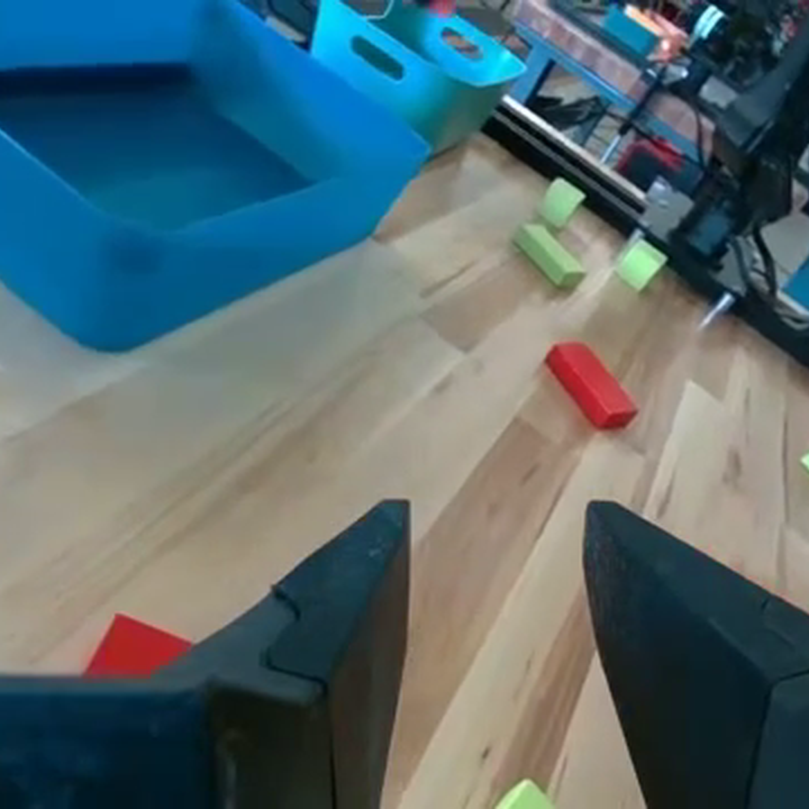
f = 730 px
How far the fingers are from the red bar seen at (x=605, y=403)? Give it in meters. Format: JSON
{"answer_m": 0.345}
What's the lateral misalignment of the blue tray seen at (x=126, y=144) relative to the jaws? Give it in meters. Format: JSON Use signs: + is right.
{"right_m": -0.191}
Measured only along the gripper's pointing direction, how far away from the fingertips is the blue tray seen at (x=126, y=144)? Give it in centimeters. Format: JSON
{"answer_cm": 34.0}
